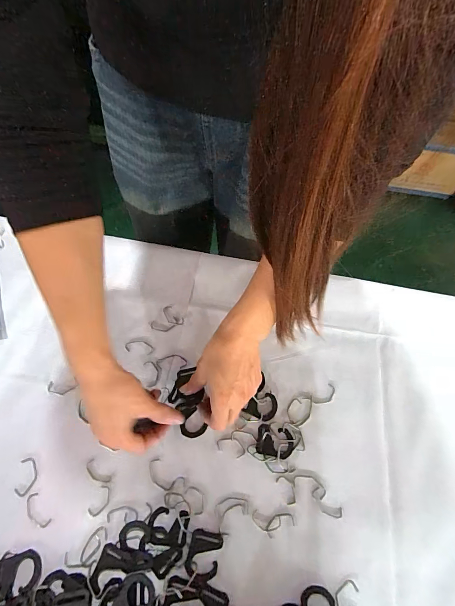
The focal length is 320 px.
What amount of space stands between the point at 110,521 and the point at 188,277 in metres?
0.311

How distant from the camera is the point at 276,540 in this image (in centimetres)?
34.3

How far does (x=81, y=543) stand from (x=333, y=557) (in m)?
0.269

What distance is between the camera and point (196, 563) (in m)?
0.332

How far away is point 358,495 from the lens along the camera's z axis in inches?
14.26

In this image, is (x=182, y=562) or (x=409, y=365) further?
(x=409, y=365)

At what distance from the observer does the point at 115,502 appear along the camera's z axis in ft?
1.158

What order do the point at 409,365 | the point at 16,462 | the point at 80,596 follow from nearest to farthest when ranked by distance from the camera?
the point at 80,596 < the point at 16,462 < the point at 409,365

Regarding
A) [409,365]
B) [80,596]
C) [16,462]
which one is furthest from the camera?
[409,365]

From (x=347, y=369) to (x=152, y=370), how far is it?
0.258m

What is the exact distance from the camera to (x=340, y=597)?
0.324 m

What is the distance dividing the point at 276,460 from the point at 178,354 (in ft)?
0.584

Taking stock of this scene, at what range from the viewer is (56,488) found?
1.171 feet

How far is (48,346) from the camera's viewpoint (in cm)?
41.7

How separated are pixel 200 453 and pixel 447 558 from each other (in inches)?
11.49

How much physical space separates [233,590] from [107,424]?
21.7cm

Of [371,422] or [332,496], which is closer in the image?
[332,496]

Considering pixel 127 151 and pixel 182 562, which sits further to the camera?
pixel 127 151

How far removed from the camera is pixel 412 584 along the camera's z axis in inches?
13.08

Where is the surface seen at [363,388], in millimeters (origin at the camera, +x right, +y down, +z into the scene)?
(178, 112, 415)

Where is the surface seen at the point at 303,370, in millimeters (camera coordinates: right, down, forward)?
(101, 89, 418)

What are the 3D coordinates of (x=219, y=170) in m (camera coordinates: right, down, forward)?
(-0.011, -0.190, 0.452)

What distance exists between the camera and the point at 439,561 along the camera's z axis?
1.122 ft
